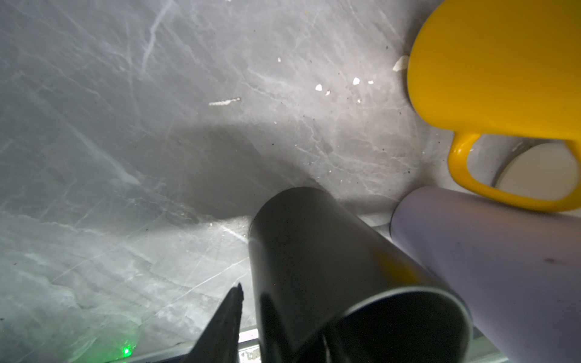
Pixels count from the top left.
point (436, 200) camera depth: 15.5 centimetres
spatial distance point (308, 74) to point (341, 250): 10.5 centimetres
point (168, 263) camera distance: 14.7 centimetres
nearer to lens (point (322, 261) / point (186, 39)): point (322, 261)
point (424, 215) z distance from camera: 15.5 centimetres
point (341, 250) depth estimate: 7.9 centimetres
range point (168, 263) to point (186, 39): 13.6 centimetres
